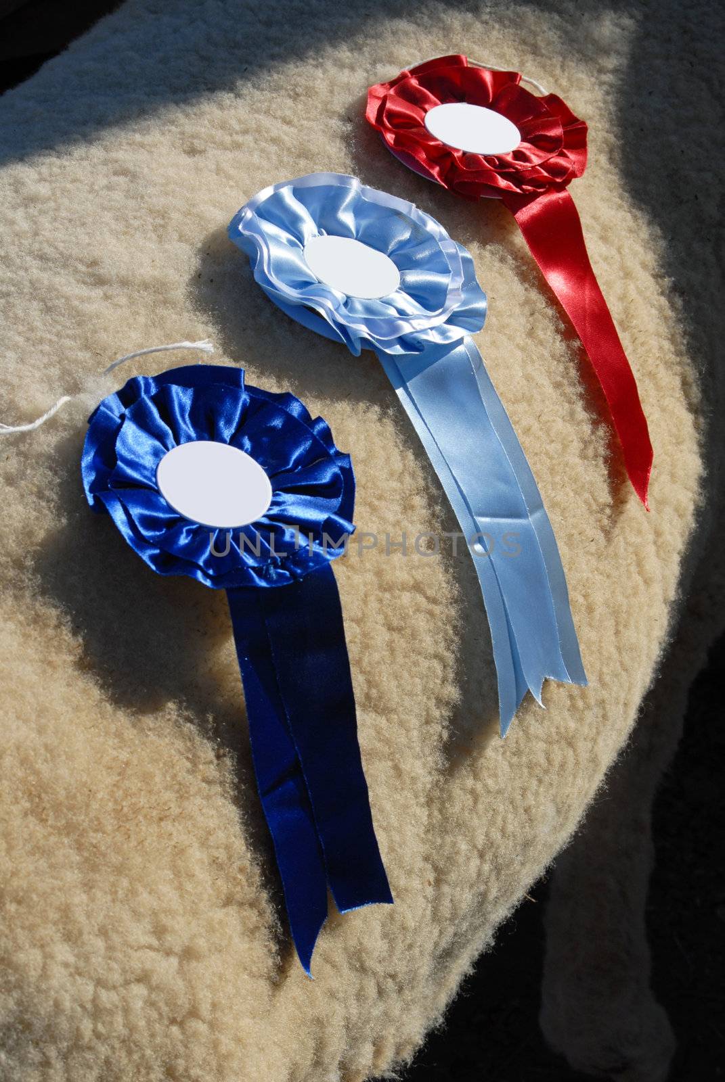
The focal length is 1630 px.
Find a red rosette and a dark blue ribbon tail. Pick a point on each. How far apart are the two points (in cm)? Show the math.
Red rosette: pixel (524, 200), depth ≈ 74.6 cm
Dark blue ribbon tail: pixel (308, 750), depth ≈ 60.3 cm
Gap across the image ≈ 25.2 cm
Depth gap = 74.6 - 60.3 = 14.3 cm
Total distance = √(gap across the image² + depth gap²) = √(25.2² + 14.3²) = 29.0 cm
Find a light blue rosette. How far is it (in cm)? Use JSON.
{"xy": [428, 389], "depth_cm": 67.5}
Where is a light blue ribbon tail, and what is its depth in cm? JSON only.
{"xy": [492, 516], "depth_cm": 66.7}
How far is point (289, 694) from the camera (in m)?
0.604
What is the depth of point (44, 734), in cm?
57.3
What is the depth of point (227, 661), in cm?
60.8
